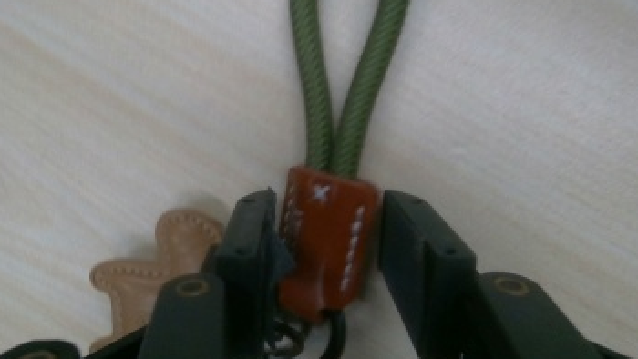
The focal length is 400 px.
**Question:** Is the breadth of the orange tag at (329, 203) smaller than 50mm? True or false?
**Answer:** true

